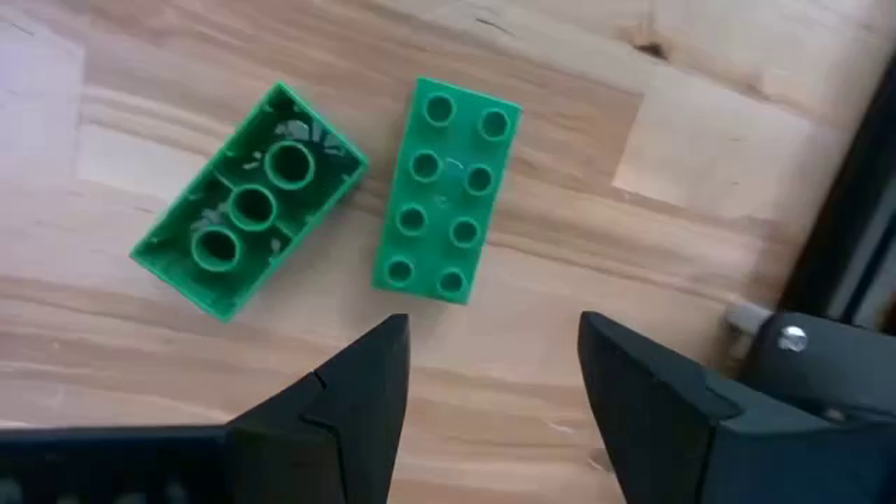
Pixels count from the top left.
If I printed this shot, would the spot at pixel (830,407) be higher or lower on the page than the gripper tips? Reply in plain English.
The spot at pixel (830,407) is lower in the shot.
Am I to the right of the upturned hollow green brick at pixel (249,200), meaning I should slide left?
Yes.
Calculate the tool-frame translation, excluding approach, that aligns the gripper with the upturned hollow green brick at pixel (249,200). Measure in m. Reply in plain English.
To line the gripper up with the upturned hollow green brick at pixel (249,200) in its own frame, it should move 0.070 m left and 0.024 m up.
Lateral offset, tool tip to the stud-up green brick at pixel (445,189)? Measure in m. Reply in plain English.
The arm's lateral step to align the jaws with the stud-up green brick at pixel (445,189) is 0.014 m left.
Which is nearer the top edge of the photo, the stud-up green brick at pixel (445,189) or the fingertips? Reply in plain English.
The stud-up green brick at pixel (445,189) is nearer the top of the photo than the fingertips.
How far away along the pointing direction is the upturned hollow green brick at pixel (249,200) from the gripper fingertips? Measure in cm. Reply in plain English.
The axial distance from the jaws to the upturned hollow green brick at pixel (249,200) is 3.2 cm.
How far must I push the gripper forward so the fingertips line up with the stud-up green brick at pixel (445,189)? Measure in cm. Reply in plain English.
Along the gripper's pointing direction, the stud-up green brick at pixel (445,189) lies ahead of the fingertips by 3.6 cm.
